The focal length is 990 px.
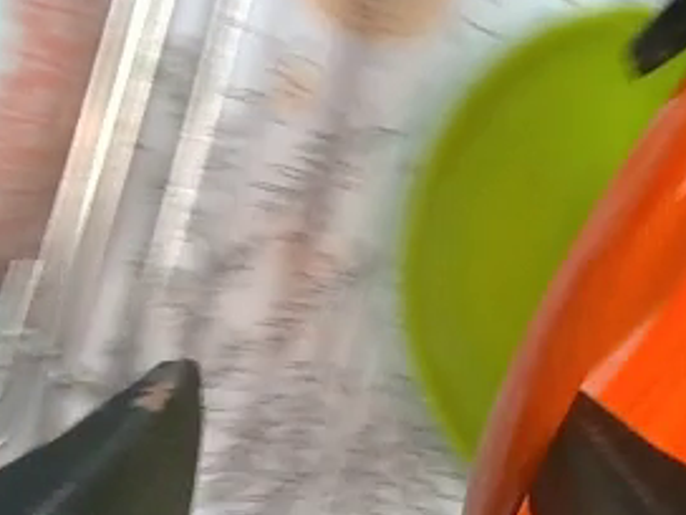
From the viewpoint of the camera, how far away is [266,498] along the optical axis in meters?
0.27

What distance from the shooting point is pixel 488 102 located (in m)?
0.28

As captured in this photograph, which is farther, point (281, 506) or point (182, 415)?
point (281, 506)

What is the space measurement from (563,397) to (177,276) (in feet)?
0.51

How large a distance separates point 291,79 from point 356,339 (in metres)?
0.07

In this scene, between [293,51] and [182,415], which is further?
[293,51]

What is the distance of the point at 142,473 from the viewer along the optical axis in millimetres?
114

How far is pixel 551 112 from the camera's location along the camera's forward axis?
278mm

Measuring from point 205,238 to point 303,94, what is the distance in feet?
0.15

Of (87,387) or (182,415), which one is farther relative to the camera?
(87,387)

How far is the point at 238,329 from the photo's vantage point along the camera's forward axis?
0.27 metres

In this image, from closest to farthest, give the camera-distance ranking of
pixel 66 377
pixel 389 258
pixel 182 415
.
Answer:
pixel 182 415
pixel 66 377
pixel 389 258

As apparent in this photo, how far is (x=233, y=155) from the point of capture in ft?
0.86

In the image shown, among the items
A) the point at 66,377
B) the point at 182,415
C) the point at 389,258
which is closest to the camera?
the point at 182,415

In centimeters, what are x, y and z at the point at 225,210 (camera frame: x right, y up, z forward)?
(-3.1, 1.2, 26.3)

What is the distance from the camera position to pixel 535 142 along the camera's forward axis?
0.912 feet

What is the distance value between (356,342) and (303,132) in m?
0.06

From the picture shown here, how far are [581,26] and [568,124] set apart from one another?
0.03 meters

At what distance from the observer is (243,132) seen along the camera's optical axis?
0.865ft

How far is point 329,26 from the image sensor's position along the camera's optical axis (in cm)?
26.9

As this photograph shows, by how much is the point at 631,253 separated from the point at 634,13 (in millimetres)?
193

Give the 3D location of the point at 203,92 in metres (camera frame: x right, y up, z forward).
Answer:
(-0.036, 0.043, 0.260)

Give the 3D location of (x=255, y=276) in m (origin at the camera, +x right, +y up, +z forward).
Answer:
(-0.023, -0.005, 0.266)
